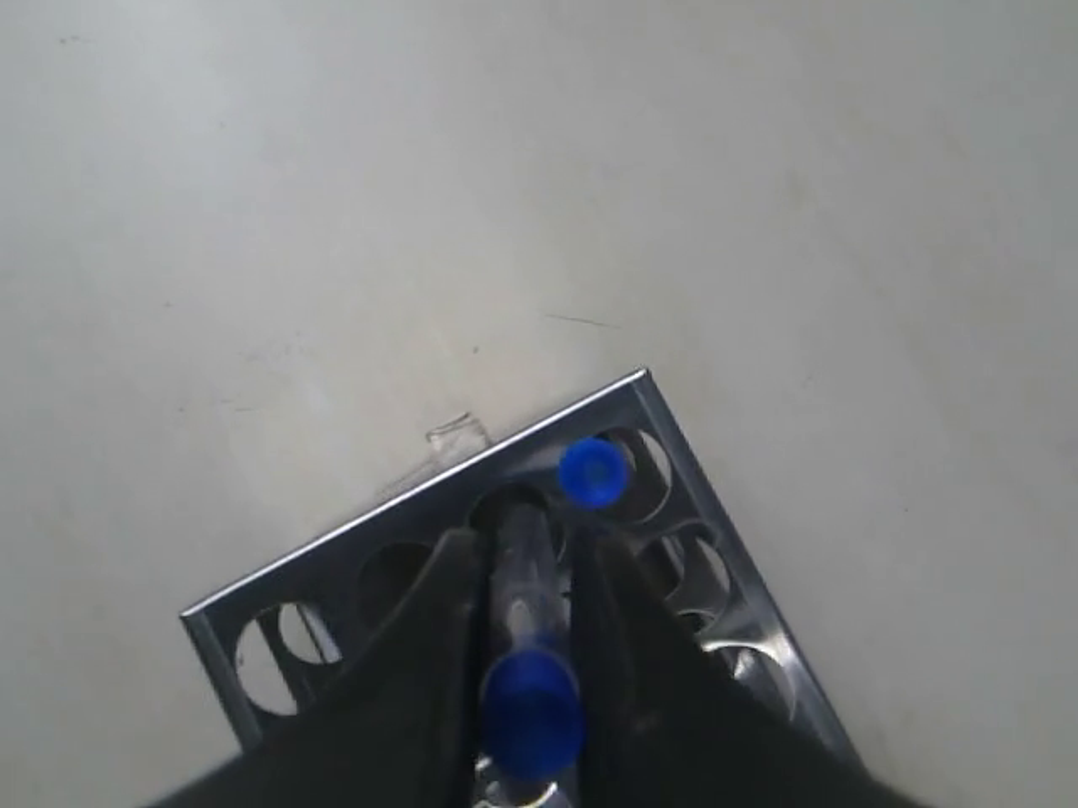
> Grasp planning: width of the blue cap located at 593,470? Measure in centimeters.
Approx. 1.2 centimeters
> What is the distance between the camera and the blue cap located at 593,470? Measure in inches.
Approx. 5.6 inches
